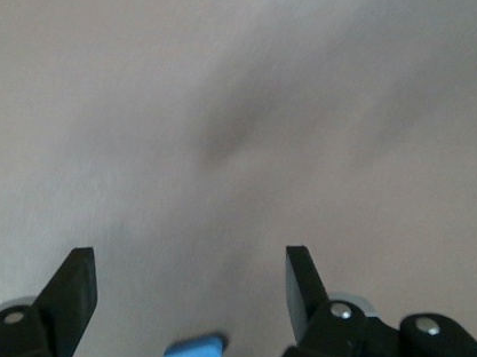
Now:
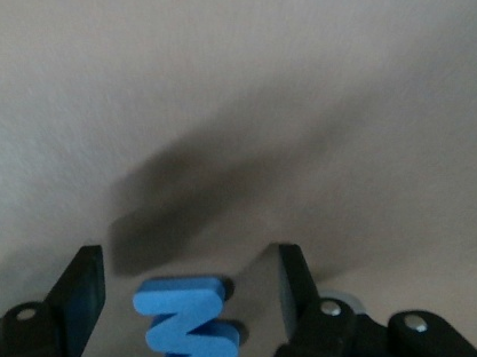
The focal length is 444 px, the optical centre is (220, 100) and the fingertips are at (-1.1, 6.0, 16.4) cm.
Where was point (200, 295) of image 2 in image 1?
[205, 351]
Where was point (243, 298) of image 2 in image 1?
[242, 345]
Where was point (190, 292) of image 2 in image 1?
[198, 349]
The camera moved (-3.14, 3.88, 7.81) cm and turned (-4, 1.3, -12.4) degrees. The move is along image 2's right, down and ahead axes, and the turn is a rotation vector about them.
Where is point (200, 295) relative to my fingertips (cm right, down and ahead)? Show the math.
In image 1: (205, 351)
Lens distortion: small
Corrected for the turn = (205, 351) rotated by (4, -1.3, 12.4) degrees = (147, 303)
Disparity in x = 147 - 200 = -53 px
Pixels from centre = 147 - 220 = -73 px
Depth = (focal length * move right - pixels from centre * move ahead) / disparity = (444 * (-3.14) - (-73) * 7.81) / (-53) = (-1394.16 - (-570.13)) / (-53) = -824.03 / (-53) = 15.5 cm
Right of the camera = (x - centre x) * depth / focal length = (200 - 220) * 15.5 / 444 = -0.7 cm
Down from the camera = (y - centre y) * depth / focal length = (295 - 100) * 15.5 / 444 = 6.8 cm
Offset = (right, down, depth) - fingertips = (-0.7, 6.8, 15.5) - (-1.1, 6.0, 16.4) = (0.4, 0.8, -0.9) cm
Would closing now pinch that exact spot? yes
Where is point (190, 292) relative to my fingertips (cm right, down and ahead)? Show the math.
In image 1: (198, 349)
Lens distortion: small
Corrected for the turn = (198, 349) rotated by (4, -1.3, 12.4) degrees = (141, 299)
Disparity in x = 141 - 190 = -49 px
Pixels from centre = 141 - 220 = -79 px
Depth = (focal length * move right - pixels from centre * move ahead) / disparity = (444 * (-3.14) - (-79) * 7.81) / (-49) = (-1394.16 - (-616.99)) / (-49) = -777.17 / (-49) = 15.9 cm
Right of the camera = (x - centre x) * depth / focal length = (190 - 220) * 15.9 / 444 = -1.1 cm
Down from the camera = (y - centre y) * depth / focal length = (292 - 100) * 15.9 / 444 = 6.9 cm
Offset = (right, down, depth) - fingertips = (-1.1, 6.9, 15.9) - (-1.1, 6.0, 16.4) = (0.0, 0.9, -0.5) cm
Would closing now pinch that exact spot? yes
